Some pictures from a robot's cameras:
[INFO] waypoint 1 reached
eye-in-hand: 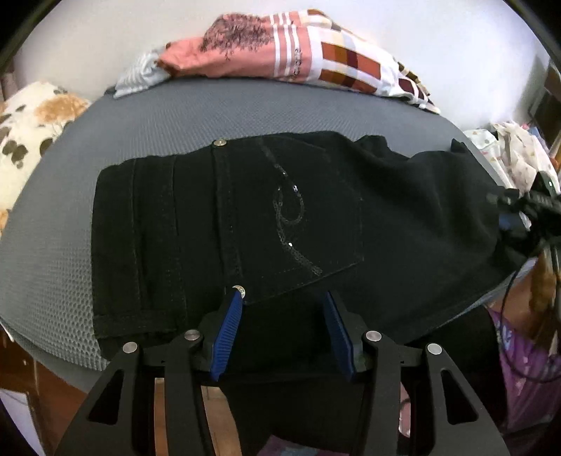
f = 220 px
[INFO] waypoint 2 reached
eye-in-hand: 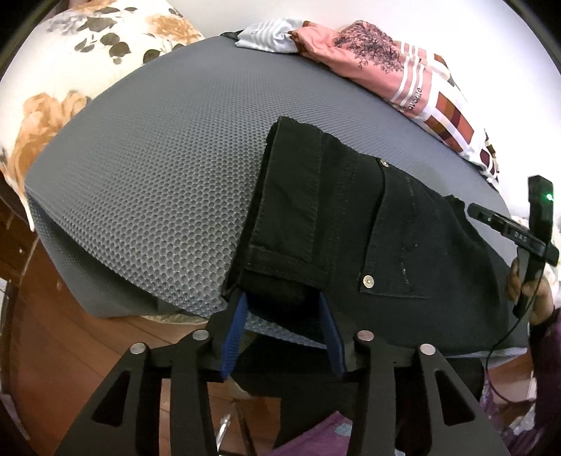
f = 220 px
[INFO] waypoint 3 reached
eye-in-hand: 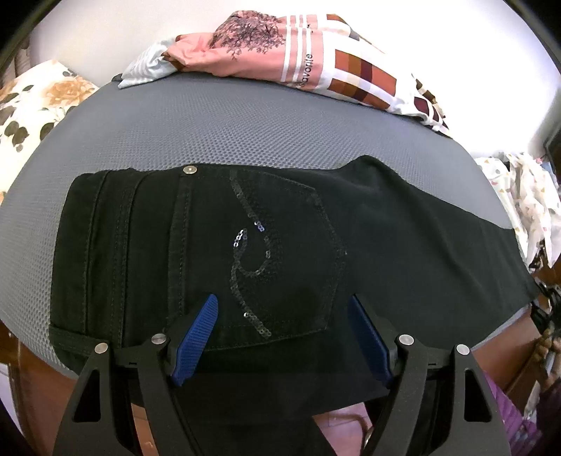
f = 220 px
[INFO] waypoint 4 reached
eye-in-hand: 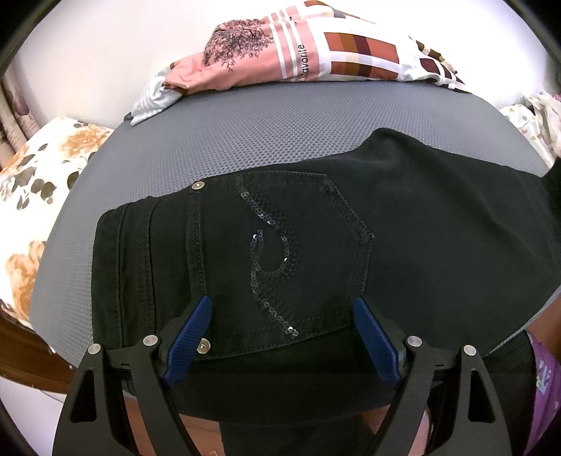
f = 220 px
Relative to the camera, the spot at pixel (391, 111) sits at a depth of 27.9 centimeters.
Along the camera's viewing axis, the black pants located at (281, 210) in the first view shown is 14.5 centimeters out.
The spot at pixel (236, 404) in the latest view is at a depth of 9.4 centimeters.
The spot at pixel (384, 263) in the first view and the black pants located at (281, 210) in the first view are 8.7 centimeters apart.
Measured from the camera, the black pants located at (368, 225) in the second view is 16.1 centimeters away.
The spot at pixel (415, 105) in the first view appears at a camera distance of 48.7 centimeters.
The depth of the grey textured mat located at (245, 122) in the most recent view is 29.1 centimeters.
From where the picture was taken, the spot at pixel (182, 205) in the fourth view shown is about 14.0 centimeters away.
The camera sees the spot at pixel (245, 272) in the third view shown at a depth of 13.3 centimeters.
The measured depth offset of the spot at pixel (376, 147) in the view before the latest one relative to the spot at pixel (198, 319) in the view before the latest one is 22.5 centimeters.
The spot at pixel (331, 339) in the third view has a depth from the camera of 13.0 centimeters.
